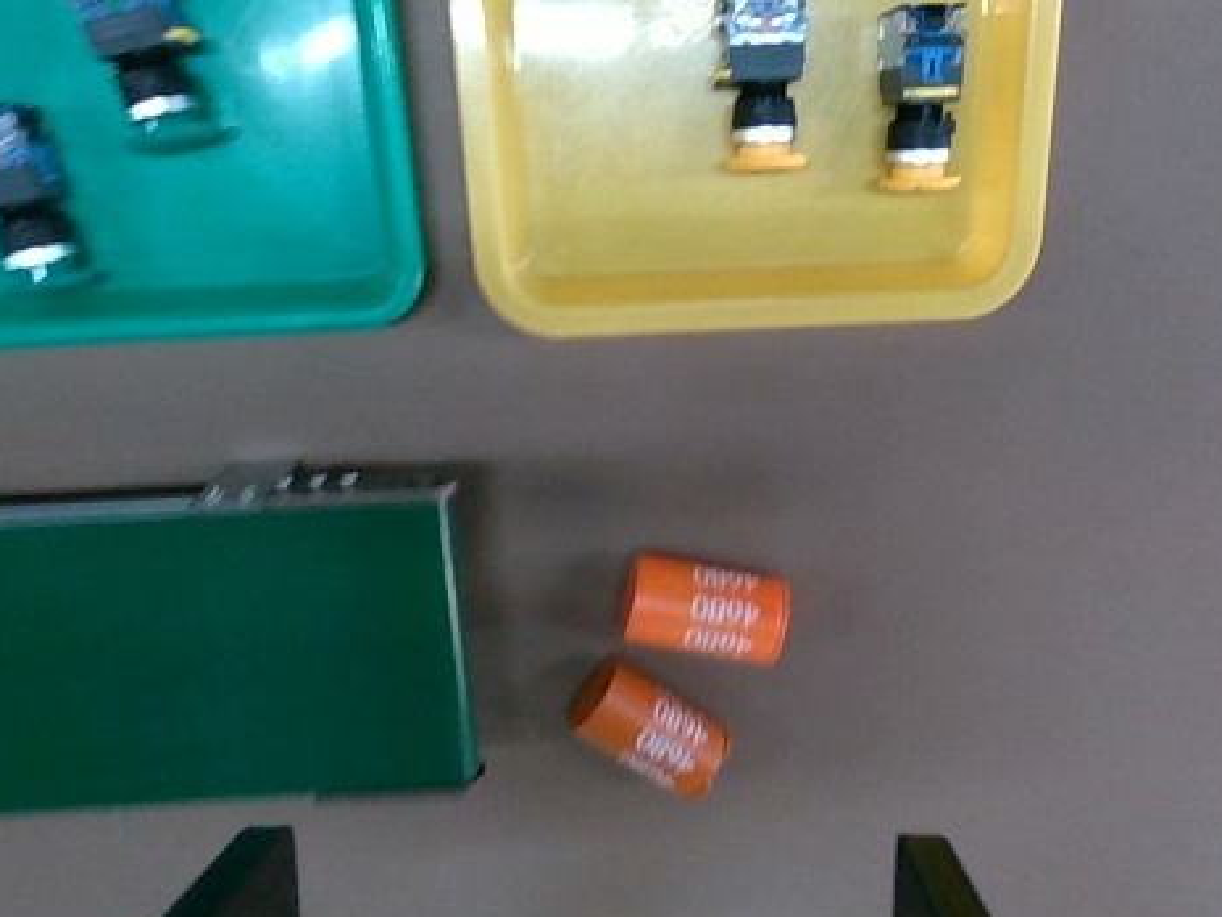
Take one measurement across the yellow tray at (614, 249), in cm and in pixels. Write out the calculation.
True size: about 26.8 cm
Edges: (459, 94), (1054, 94)
Apparent size = 1054 - 459 = 595 px
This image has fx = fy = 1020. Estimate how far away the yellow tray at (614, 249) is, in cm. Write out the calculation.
Distance from the camera = focal length * true size / apparent size = 1020 * 26.8 / 595 = 45.9 cm
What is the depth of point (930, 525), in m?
0.56
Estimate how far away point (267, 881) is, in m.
0.14
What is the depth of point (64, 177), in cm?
46.3
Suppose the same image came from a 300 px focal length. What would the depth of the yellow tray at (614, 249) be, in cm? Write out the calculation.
Distance from the camera = focal length * true size / apparent size = 300 * 26.8 / 595 = 13.5 cm
